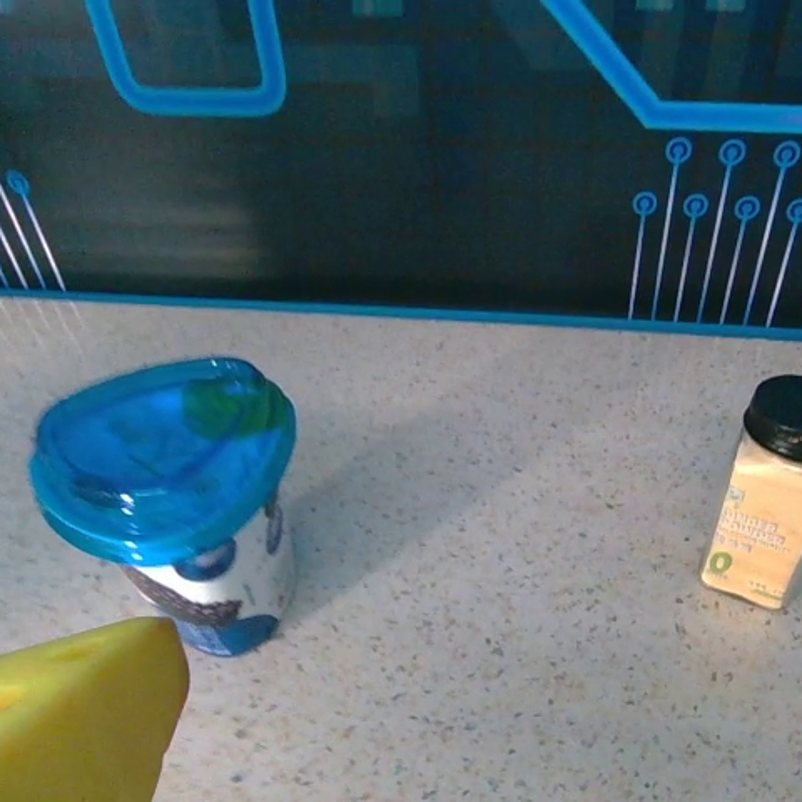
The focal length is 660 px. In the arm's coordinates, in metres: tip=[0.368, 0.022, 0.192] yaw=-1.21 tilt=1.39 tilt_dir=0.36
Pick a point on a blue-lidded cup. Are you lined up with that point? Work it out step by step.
Blue-lidded cup: at (169, 500)
Where the gripper would land, going straight down: below the picture
Offset right in the picture: about -0.114 m
Offset up in the picture: about 0.105 m
Picture right, in the arm's axes = (cos(yaw), sin(yaw)) = (cos(-1.21), sin(-1.21)) = (0.353, -0.936)
Picture up, in the arm's axes = (-sin(yaw), cos(yaw)) = (0.936, 0.353)
Move = offset right * picture right + offset up * picture up = -0.114 * (0.353, -0.936) + 0.105 * (0.936, 0.353) = (0.058, 0.144) m
New position = tip + move = (0.368, 0.022) + (0.058, 0.144) = (0.426, 0.166) m
Distance to move = sqrt(0.058^2 + 0.144^2) = 0.155 m
Lined up (within 0.02 m)? 0.155 >= 0.02, so no
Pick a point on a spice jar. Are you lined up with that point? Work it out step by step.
Spice jar: at (781, 493)
Where the gripper would land, going straight down: below the picture
Offset right in the picture: about 0.111 m
Offset up in the picture: about 0.136 m
Picture right, in the arm's axes = (cos(yaw), sin(yaw)) = (cos(-1.21), sin(-1.21)) = (0.353, -0.936)
Picture up, in the arm's axes = (-sin(yaw), cos(yaw)) = (0.936, 0.353)
Move = offset right * picture right + offset up * picture up = 0.111 * (0.353, -0.936) + 0.136 * (0.936, 0.353) = (0.166, -0.056) m
New position = tip + move = (0.368, 0.022) + (0.166, -0.056) = (0.534, -0.034) m
Distance to move = sqrt(0.166^2 + (-0.056)^2) = 0.175 m
Lined up (within 0.02 m)? 0.175 >= 0.02, so no
